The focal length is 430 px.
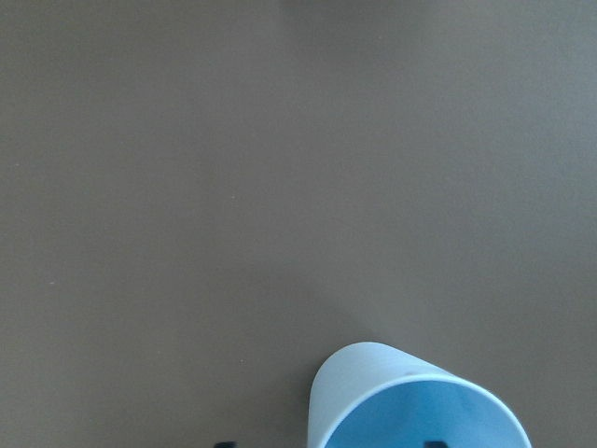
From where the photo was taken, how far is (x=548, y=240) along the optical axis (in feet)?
0.76

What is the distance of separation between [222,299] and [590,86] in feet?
0.75

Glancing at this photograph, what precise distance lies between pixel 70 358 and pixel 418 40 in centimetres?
23.8

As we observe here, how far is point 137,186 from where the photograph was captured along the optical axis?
21.5 centimetres

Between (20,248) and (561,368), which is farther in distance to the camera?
(561,368)

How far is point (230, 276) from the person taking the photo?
0.22 m

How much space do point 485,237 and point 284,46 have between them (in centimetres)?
14.4

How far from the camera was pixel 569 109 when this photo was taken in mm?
233

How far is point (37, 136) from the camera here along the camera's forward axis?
0.21m

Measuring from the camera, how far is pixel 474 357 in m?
0.23

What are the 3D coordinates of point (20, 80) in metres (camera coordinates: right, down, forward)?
(-0.136, -0.071, 0.211)

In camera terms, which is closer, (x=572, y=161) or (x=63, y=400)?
(x=63, y=400)

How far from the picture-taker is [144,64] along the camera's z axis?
0.22m

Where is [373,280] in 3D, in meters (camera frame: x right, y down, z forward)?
(0.038, 0.028, 0.223)

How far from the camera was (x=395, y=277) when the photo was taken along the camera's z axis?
0.736 ft

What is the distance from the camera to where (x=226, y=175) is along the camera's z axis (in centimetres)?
21.8

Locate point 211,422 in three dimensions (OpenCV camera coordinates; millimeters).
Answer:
(-44, 97, 216)

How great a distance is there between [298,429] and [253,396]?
0.03 m

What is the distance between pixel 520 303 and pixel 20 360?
0.25 m

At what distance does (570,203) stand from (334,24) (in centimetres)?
15.7

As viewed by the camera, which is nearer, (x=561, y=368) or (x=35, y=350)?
(x=35, y=350)
